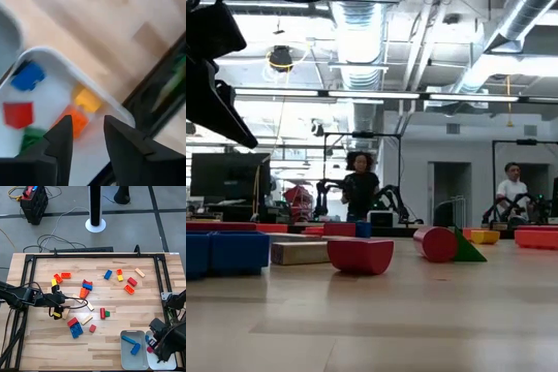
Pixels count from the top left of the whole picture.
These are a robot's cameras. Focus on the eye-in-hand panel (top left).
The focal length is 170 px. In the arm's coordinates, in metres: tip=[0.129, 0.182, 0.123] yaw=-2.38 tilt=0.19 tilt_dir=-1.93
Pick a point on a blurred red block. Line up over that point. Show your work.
Blurred red block: pixel (18, 114)
Spot straight below the gripper: (68, 82)
Offset right in the image ≈ -0.066 m
Offset up in the image ≈ -0.039 m
Image right, in the arm's axes = (cos(yaw), sin(yaw)) = (cos(-2.38), sin(-2.38)) = (-0.724, -0.690)
Image up, in the arm's axes = (-sin(yaw), cos(yaw)) = (0.690, -0.724)
Move = offset right × image right + offset up × image up = -0.066 × (-0.724, -0.690) + (-0.039) × (0.690, -0.724) = (0.021, 0.074) m
Target = tip + move = (0.129, 0.182) + (0.021, 0.074) = (0.150, 0.256) m
Distance to move = √(0.021² + 0.074²) = 0.077 m
Lined up already (within 0.02 m)? 0.077 ≥ 0.02, so no
